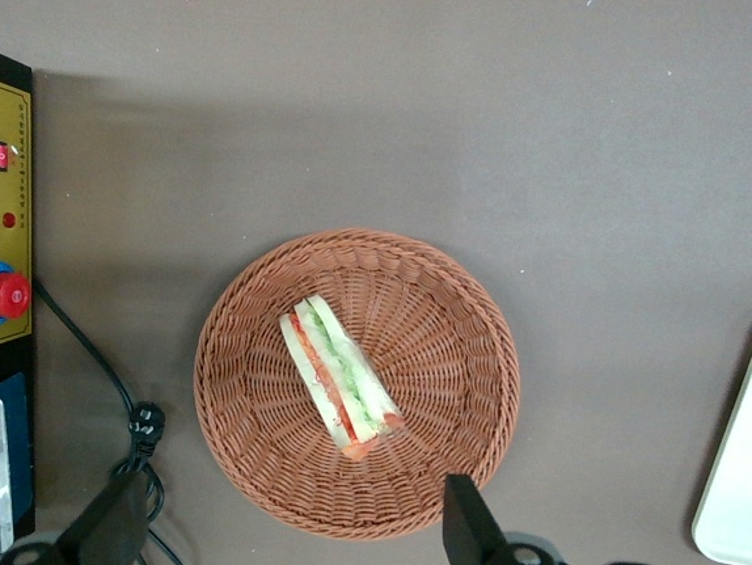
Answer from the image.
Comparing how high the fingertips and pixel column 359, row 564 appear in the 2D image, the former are higher.
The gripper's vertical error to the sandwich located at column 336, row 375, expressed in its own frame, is 36 mm down.
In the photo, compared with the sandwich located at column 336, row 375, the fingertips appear lower.
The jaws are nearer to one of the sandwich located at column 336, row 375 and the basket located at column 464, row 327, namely the sandwich.
